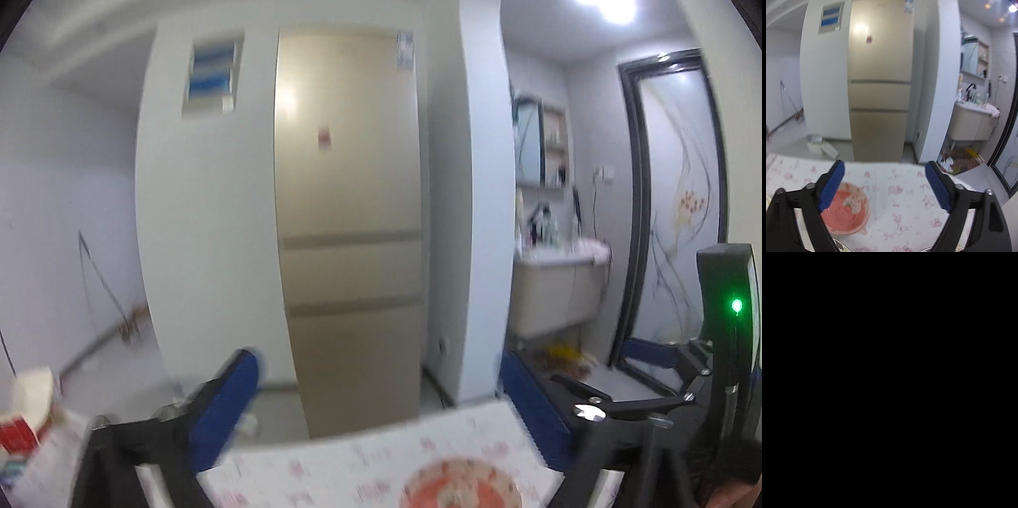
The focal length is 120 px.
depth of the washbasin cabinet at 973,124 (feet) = 4
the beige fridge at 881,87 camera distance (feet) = 3
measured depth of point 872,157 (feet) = 4
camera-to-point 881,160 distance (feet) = 4
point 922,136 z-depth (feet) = 5
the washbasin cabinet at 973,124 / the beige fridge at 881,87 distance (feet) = 4
